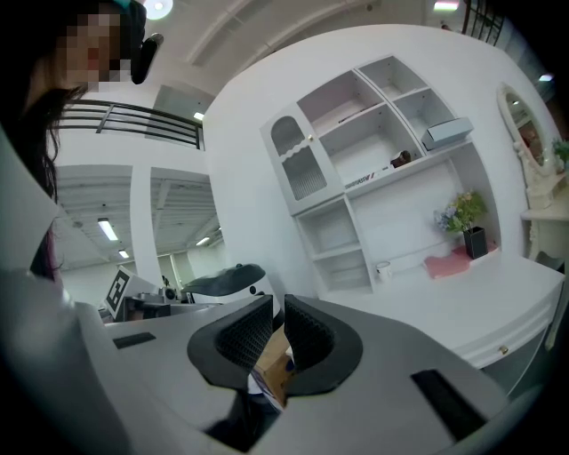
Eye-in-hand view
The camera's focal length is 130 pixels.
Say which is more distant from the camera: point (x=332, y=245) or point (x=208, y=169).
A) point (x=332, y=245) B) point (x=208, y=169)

B) point (x=208, y=169)

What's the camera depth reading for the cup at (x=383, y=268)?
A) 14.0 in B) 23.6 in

B) 23.6 in

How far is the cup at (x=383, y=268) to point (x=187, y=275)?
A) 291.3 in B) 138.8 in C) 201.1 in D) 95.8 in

A) 291.3 in

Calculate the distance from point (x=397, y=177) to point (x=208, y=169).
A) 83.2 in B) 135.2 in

A) 83.2 in

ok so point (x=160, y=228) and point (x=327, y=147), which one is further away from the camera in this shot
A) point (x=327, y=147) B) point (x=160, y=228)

B) point (x=160, y=228)

